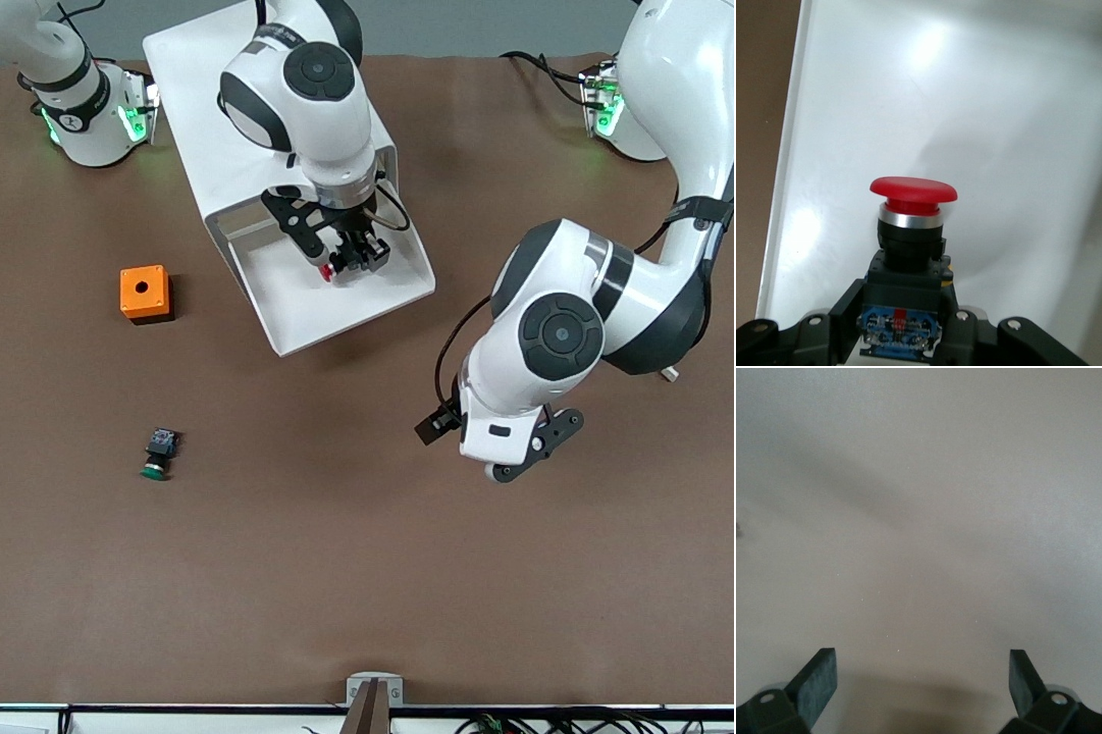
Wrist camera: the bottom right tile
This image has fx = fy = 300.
Give me the range from the camera to the spot at pixel (961, 547). [centimetres] Roughly is fine.
34

What is the true 3D distance from the spot at pixel (961, 547) to the spot at pixel (1061, 423)? [centimetres] Roughly is fine.
17

If I'm looking through this camera, how far away is the spot at pixel (1003, 387)? [centimetres] Roughly is fine.
29

What's the depth of the spot at pixel (872, 484) in this frame? [centimetres] Roughly is fine.
33

Where along the depth axis is the spot at pixel (848, 426), counting from the camera? [centimetres] Roughly is fine.
31

What distance is the spot at pixel (1032, 449) from the camera at? [centimetres] Roughly is fine.
31

Where along the depth axis is the spot at pixel (1061, 423), counting from the camera? [centimetres] Roughly is fine.
30

